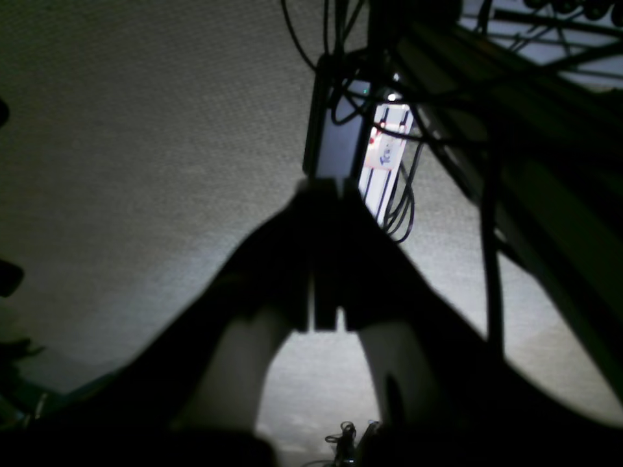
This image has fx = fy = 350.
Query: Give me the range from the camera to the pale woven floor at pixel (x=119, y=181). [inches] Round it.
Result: About 27 inches from the camera.
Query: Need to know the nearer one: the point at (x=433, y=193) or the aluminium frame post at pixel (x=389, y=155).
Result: The aluminium frame post at pixel (x=389, y=155) sits closer.
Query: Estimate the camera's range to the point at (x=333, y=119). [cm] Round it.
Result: Depth: 53 centimeters.
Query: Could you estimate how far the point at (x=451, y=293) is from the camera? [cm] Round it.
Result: The point at (x=451, y=293) sits about 83 centimeters away.
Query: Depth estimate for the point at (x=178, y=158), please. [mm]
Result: 638 millimeters or so.
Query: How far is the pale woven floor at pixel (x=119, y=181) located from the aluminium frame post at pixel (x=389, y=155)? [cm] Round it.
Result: About 49 centimeters, straight-line.
